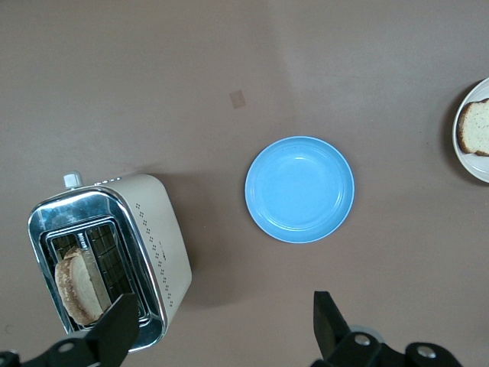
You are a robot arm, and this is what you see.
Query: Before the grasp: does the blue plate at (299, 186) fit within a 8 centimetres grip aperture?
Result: Nope
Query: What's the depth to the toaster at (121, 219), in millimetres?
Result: 399 millimetres
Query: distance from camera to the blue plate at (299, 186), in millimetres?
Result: 558 millimetres
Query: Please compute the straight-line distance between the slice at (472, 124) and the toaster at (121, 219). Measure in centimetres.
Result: 60.2 centimetres
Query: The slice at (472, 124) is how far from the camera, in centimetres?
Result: 51.9 centimetres
